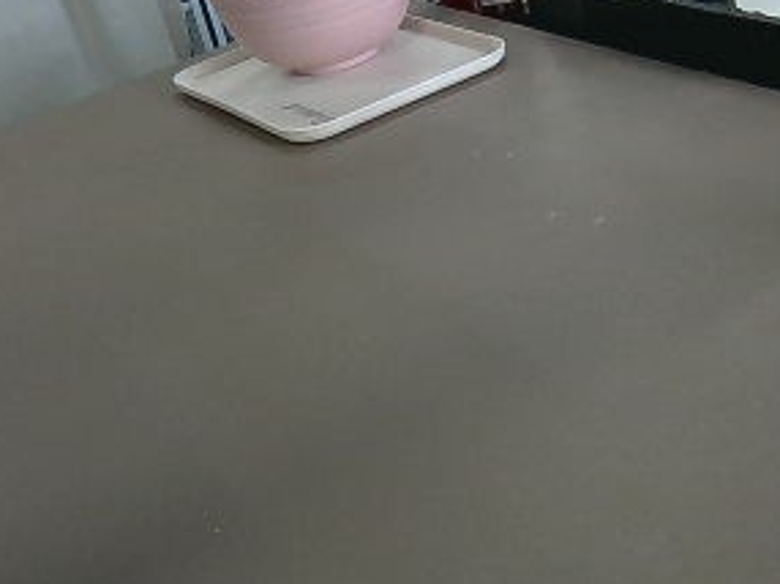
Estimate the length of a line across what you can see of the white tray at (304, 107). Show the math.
Physical size ≈ 26.4 cm
Edge pixels: (212, 103), (500, 56)
Size in the image = √((500 − 212)² + (103 − 56)²) = 292 px
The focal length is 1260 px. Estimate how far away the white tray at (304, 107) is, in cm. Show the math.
Depth = focal length × physical size ÷ size in the image = 1260 × 26.4 ÷ 292 = 113.9 cm
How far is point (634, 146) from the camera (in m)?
0.873
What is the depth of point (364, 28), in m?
1.126
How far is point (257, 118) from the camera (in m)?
1.065
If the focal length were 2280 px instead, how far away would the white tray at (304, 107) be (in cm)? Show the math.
Depth = focal length × physical size ÷ size in the image = 2280 × 26.4 ÷ 292 = 206.1 cm
